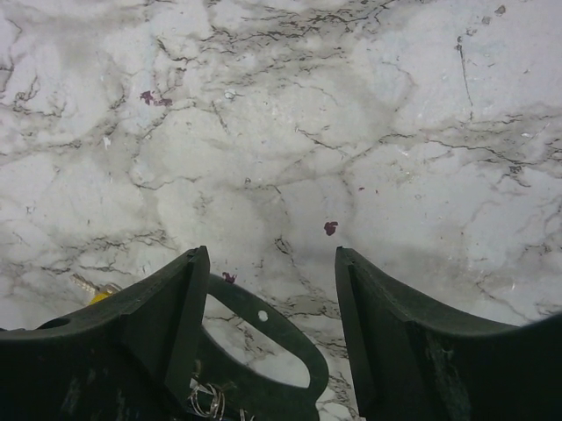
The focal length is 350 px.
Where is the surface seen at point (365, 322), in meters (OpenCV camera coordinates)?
(0.023, 0.031, 0.096)

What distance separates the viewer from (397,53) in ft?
0.618

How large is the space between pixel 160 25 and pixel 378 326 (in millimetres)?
230

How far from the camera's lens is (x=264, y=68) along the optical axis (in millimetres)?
209

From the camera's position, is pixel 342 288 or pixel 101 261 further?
pixel 101 261

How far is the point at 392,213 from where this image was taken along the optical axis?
201mm

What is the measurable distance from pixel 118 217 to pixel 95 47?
0.121 meters

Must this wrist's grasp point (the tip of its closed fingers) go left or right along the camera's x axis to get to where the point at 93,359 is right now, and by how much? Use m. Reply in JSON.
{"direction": "left", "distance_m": 0.029}

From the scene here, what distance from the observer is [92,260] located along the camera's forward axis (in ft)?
0.870

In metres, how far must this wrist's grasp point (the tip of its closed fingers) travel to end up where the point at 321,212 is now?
0.072

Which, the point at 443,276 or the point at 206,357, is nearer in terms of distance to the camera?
the point at 443,276

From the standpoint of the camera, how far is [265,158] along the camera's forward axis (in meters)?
0.217

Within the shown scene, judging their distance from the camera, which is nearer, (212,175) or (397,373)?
(397,373)

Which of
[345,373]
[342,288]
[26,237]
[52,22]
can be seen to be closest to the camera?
[342,288]

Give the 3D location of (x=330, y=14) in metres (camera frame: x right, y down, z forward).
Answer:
(0.027, -0.113, 0.195)

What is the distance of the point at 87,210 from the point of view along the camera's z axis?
0.260 m

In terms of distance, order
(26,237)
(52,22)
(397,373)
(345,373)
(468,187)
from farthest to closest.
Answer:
(26,237) > (52,22) > (345,373) > (468,187) > (397,373)

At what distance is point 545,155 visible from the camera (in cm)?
17.6

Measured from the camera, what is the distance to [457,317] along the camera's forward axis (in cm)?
7.3

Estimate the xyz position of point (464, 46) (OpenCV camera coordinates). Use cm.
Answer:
(9.5, -8.8, 17.9)

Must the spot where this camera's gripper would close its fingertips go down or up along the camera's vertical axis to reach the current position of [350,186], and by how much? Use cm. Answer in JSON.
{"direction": "up", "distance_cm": 3.5}

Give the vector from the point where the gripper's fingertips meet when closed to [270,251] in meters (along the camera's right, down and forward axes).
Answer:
(-0.002, 0.005, 0.075)

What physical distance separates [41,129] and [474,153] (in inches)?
11.82

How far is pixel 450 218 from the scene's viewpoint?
7.60 inches

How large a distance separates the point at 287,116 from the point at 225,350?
0.167 metres

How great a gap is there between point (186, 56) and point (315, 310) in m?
0.184

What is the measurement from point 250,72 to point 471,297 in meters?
0.187
